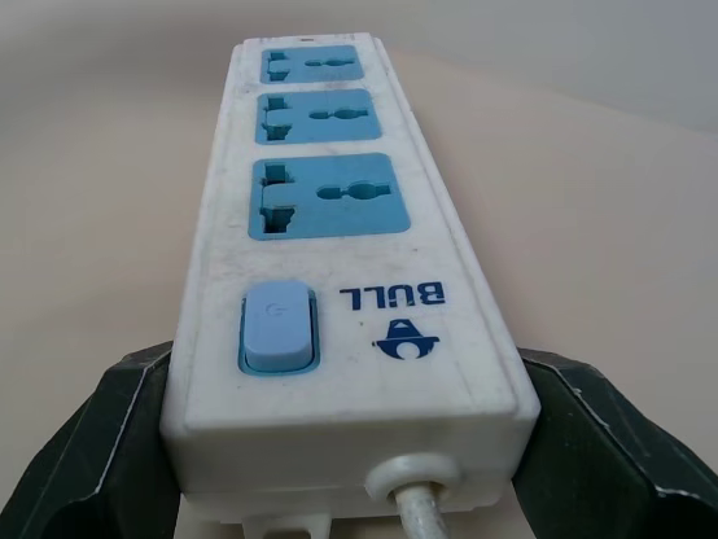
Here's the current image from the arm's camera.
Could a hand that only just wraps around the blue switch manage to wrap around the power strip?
no

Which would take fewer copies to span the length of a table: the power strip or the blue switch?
the power strip

